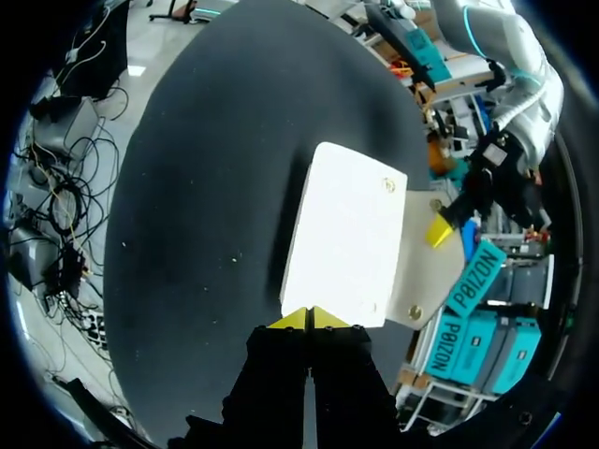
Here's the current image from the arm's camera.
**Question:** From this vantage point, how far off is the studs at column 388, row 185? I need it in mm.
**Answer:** Along the camera's viewing axis, the studs at column 388, row 185 is 220 mm out.

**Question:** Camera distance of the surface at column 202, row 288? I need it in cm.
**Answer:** From the lens, the surface at column 202, row 288 is about 18 cm away.

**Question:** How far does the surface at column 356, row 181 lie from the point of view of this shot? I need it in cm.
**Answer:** The surface at column 356, row 181 appears at a camera distance of 21 cm.

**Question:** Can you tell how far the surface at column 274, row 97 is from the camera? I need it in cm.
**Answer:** In this image, the depth of the surface at column 274, row 97 is roughly 23 cm.

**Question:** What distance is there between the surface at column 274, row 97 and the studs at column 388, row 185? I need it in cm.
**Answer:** A straight line from the surface at column 274, row 97 to the studs at column 388, row 185 would be 20 cm long.

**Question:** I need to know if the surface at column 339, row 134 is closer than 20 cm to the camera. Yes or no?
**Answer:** No

